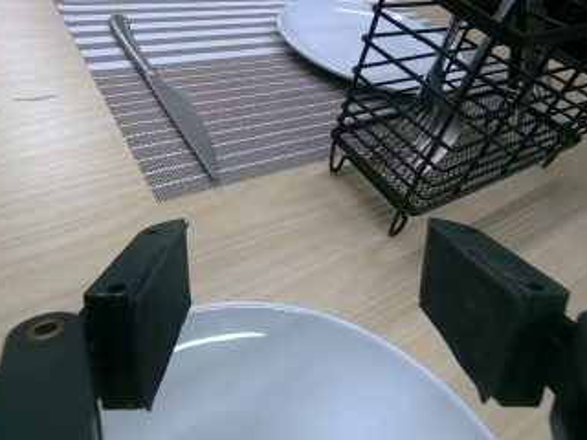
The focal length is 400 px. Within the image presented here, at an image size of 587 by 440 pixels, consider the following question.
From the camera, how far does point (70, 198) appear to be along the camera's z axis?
215mm

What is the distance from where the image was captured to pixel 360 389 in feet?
0.543

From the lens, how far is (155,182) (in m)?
0.236

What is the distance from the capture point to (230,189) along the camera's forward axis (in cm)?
24.6

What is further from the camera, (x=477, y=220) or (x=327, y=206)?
(x=477, y=220)

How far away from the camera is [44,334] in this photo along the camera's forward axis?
2.42 inches

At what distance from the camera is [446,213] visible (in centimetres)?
27.7

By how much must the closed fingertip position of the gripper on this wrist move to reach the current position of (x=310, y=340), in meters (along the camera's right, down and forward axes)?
(0.002, 0.045, 0.057)

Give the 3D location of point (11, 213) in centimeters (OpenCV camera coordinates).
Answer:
(-14.8, -0.3, 20.0)

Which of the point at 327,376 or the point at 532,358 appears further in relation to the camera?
the point at 327,376

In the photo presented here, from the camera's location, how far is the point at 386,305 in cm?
21.4

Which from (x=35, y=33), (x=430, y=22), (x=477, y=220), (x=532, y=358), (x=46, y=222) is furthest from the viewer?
(x=430, y=22)

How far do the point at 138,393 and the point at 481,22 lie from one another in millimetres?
176

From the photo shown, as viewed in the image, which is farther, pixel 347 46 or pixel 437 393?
pixel 347 46

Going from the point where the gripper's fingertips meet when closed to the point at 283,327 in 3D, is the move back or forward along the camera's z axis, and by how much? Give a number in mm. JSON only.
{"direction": "forward", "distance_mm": 56}

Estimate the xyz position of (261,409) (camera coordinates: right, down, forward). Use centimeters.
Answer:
(-1.3, 7.4, 15.4)

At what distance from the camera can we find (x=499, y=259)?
0.080m

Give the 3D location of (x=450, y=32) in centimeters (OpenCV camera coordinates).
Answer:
(8.7, -10.5, 22.4)

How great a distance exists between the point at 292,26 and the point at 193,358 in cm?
36.0

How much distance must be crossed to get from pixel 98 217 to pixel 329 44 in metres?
0.299

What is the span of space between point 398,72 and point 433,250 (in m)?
0.344

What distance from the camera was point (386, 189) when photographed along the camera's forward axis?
0.239 meters

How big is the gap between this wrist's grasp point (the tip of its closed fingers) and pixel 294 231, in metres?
0.122

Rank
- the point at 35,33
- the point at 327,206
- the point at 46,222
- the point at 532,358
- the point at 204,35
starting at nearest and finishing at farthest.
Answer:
the point at 532,358 → the point at 46,222 → the point at 327,206 → the point at 35,33 → the point at 204,35

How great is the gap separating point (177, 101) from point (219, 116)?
0.033m

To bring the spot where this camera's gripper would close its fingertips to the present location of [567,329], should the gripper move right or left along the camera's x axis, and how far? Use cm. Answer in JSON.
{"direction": "right", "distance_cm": 4.1}

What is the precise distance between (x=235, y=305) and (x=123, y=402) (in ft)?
0.323
